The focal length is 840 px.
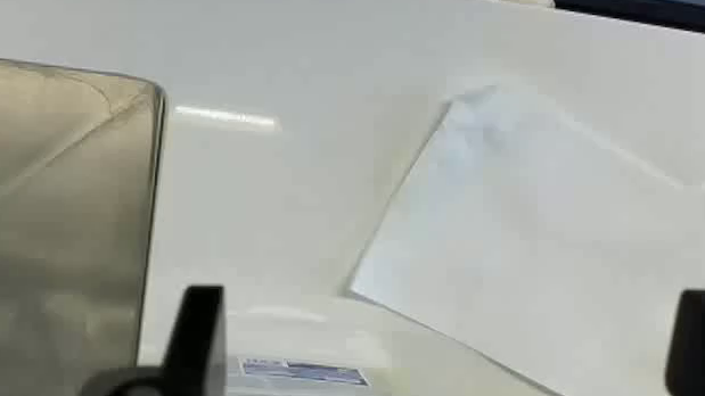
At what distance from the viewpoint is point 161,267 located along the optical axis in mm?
562

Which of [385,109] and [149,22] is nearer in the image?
[149,22]

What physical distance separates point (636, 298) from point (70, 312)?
0.416m

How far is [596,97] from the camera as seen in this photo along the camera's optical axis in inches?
23.70

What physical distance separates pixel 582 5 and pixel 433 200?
189 mm

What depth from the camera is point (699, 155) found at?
631 mm

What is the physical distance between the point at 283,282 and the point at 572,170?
22.1cm

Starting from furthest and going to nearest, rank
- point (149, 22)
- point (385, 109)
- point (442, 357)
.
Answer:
point (442, 357) → point (385, 109) → point (149, 22)

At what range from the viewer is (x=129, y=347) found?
1.877 ft

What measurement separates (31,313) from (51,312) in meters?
0.014

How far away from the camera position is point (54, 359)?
561 millimetres

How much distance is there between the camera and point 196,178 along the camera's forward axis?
1.816 feet

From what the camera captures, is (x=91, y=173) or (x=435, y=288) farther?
(x=435, y=288)

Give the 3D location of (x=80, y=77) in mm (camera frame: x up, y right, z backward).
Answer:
(76, -173, -523)

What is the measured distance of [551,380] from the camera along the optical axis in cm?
64.8

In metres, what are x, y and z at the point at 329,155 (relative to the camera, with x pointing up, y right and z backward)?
(0.029, -0.016, -0.570)

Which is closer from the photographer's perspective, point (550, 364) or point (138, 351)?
point (138, 351)

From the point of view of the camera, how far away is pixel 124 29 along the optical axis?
522 mm

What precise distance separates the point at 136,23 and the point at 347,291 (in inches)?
9.18

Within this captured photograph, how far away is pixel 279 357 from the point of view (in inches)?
23.40

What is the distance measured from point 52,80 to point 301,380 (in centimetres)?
26.2

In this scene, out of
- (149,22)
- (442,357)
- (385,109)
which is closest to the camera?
(149,22)

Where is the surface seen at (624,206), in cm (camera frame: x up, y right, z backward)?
(-0.7, 19.7, -62.7)
